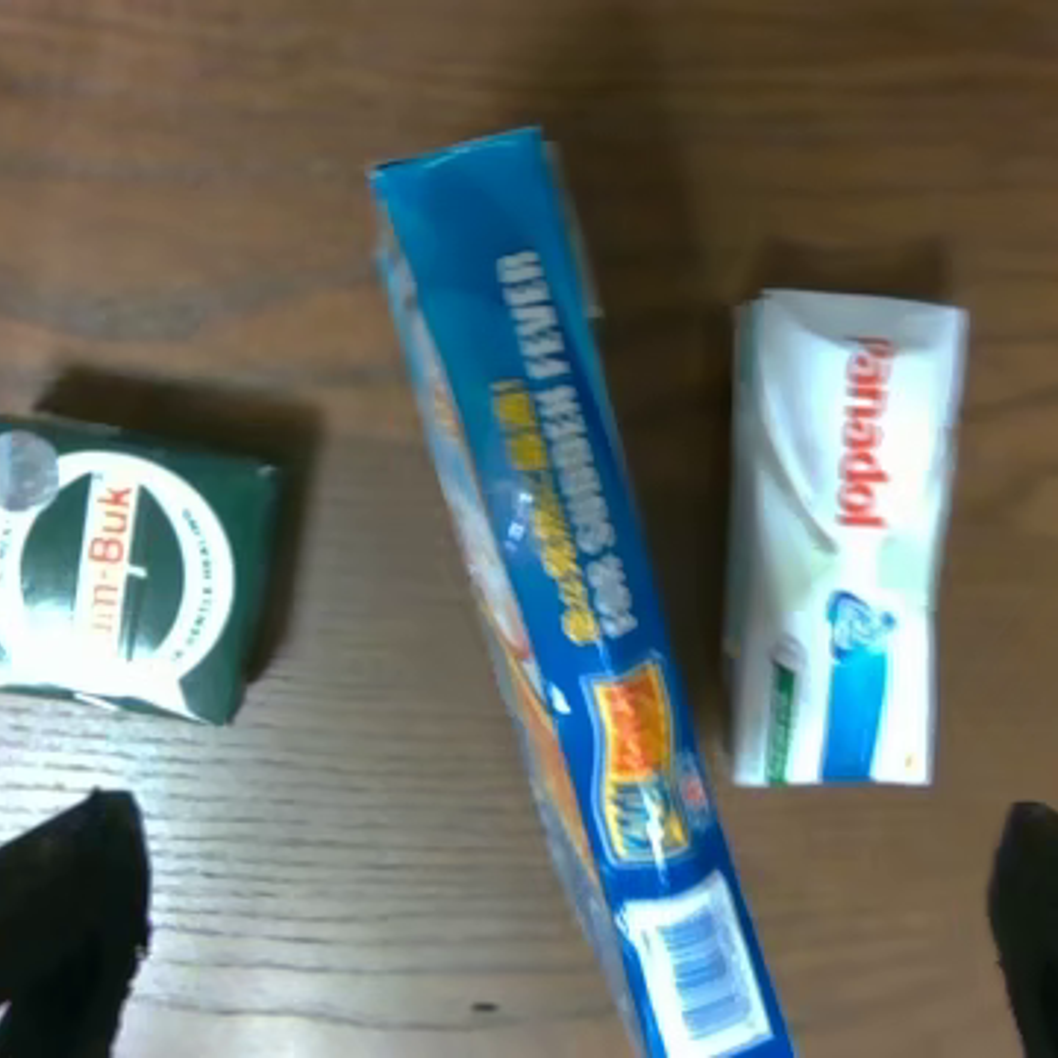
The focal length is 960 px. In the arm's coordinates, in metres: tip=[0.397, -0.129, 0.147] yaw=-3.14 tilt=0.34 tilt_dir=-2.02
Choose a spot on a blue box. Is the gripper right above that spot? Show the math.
Blue box: at (551, 559)
Spot straight below the gripper: (508, 685)
Offset right in the picture ≈ 0.005 m
Offset up in the picture ≈ 0.024 m
Picture right, in the arm's axes = (cos(yaw), sin(yaw)) = (cos(-3.14), sin(-3.14)) = (-1.000, -0.002)
Picture up, in the arm's axes = (-sin(yaw), cos(yaw)) = (0.002, -1.000)
Move = offset right * picture right + offset up * picture up = 0.005 * (-1.000, -0.002) + 0.024 * (0.002, -1.000) = (-0.005, -0.024) m
Goal = tip + move = (0.397, -0.129) + (-0.005, -0.024) = (0.392, -0.153) m
Distance to move = sqrt((-0.005)^2 + (-0.024)^2) = 0.025 m
Lined up (within 0.02 m)? 0.025 >= 0.02, so no
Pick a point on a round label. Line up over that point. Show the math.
Round label: at (119, 574)
Spot straight below the gripper: (508, 685)
Offset right in the picture ≈ -0.081 m
Offset up in the picture ≈ 0.008 m
Picture right, in the arm's axes = (cos(yaw), sin(yaw)) = (cos(-3.14), sin(-3.14)) = (-1.000, -0.002)
Picture up, in the arm's axes = (-sin(yaw), cos(yaw)) = (0.002, -1.000)
Move = offset right * picture right + offset up * picture up = -0.081 * (-1.000, -0.002) + 0.008 * (0.002, -1.000) = (0.081, -0.008) m
Goal = tip + move = (0.397, -0.129) + (0.081, -0.008) = (0.478, -0.137) m
Distance to move = sqrt(0.081^2 + (-0.008)^2) = 0.081 m
Lined up before the move (within 0.02 m)? 0.081 >= 0.02, so no
